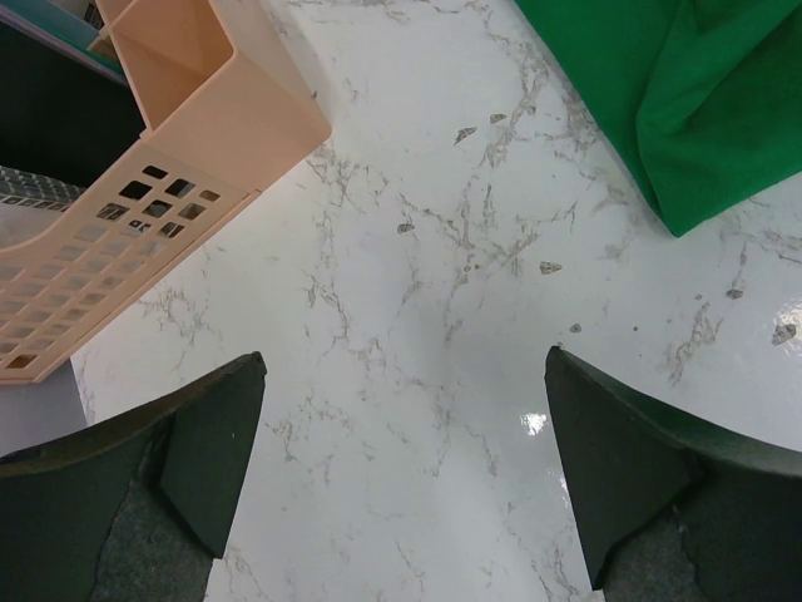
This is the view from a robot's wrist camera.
To push the peach basket at pixel [232, 116] aside, should the gripper travel along the right or left part of the frame? left
Which side of the green cloth at pixel [689, 84] would you tap to send it toward the middle of the picture, right or left? right
